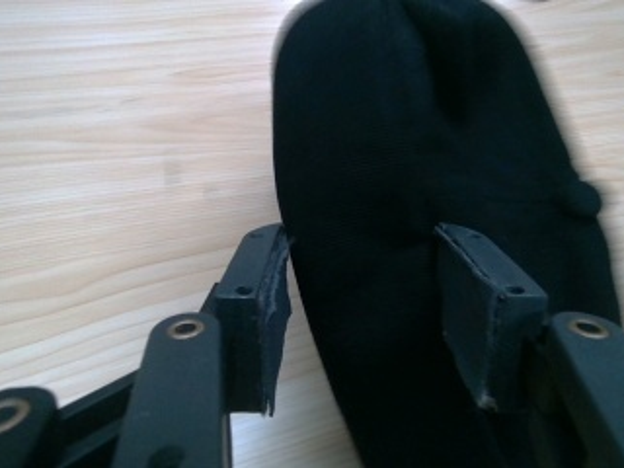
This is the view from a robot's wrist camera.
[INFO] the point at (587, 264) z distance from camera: 137 mm
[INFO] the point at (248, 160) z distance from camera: 256 mm
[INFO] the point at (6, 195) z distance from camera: 224 mm
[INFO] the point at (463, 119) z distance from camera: 148 mm
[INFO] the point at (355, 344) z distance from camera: 115 mm
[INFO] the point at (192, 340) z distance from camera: 67 mm
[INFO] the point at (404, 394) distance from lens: 111 mm
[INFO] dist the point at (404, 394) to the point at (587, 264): 78 mm
